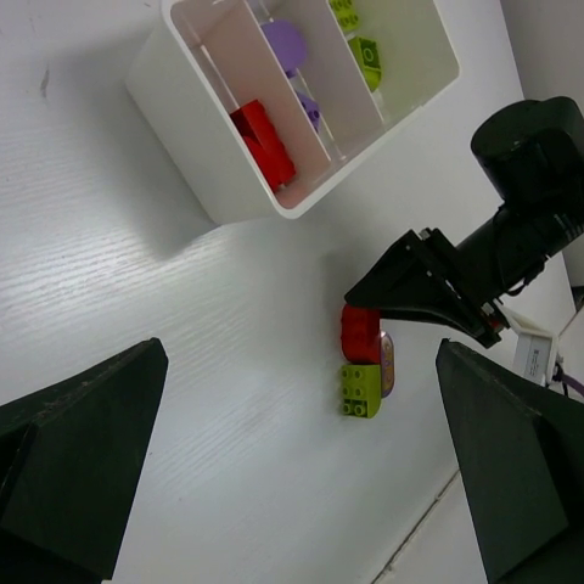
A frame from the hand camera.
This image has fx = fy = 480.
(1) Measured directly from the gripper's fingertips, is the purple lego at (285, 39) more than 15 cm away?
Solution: yes
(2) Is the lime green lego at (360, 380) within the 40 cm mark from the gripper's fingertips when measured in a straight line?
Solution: yes
